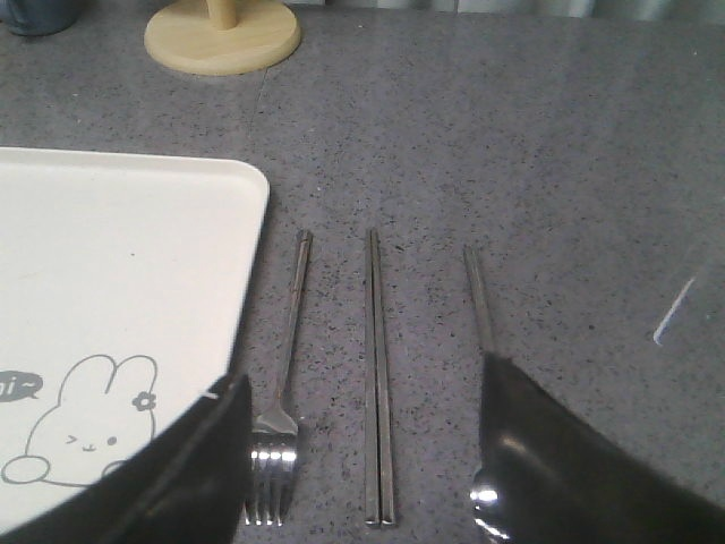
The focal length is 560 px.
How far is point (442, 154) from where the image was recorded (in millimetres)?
440

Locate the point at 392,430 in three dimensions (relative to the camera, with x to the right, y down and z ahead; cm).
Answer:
(1.7, 8.7, 28.6)

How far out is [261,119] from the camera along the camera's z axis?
0.466 meters

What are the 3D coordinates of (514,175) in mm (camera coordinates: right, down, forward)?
(118, -64, 425)

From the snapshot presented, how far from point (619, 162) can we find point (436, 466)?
0.292 metres

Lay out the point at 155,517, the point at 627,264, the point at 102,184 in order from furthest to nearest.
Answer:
the point at 102,184, the point at 627,264, the point at 155,517

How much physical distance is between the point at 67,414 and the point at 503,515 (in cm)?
25.3

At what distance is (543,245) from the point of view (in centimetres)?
37.6

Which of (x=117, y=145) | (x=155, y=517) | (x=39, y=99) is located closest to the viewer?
(x=155, y=517)

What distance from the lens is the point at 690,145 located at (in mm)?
455

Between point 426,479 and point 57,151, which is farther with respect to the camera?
point 57,151

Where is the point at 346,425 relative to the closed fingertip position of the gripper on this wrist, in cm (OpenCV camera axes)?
(-1.0, 5.3, 17.0)

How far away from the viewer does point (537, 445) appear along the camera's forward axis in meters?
0.084

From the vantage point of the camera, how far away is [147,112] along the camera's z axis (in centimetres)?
46.7

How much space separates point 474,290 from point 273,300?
4.85 inches

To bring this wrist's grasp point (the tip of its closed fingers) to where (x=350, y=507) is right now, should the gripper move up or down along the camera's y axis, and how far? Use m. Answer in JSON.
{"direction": "down", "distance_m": 0.083}

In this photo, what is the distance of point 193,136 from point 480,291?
26.0cm

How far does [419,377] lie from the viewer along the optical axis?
12.05 inches

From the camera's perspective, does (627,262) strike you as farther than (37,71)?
No

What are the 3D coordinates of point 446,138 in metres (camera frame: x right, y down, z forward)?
(0.072, -0.098, 0.454)

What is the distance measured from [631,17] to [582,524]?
0.672m

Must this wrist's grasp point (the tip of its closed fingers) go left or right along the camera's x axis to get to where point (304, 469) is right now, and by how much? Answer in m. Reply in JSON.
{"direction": "left", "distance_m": 0.029}

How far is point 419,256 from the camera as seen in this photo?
36.6 cm

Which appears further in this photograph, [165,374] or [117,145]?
[117,145]

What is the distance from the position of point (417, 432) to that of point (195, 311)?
14.6 cm

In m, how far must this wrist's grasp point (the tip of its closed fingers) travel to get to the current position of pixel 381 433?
0.176

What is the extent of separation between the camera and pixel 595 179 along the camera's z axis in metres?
0.423
